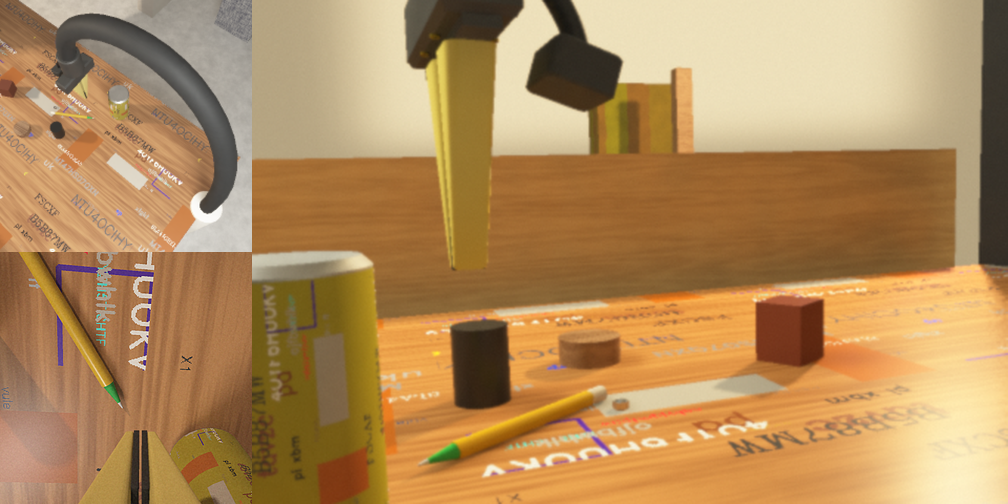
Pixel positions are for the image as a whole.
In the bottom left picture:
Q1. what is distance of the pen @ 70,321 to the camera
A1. 7.0 inches or so.

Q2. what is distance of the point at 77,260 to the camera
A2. 6.9 inches or so.

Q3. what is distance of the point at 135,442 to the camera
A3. 3.5 inches or so.

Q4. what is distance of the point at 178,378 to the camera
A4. 8.0 inches or so.

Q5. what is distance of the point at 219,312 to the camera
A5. 7.4 inches or so.

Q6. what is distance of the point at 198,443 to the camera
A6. 7.7 inches or so.

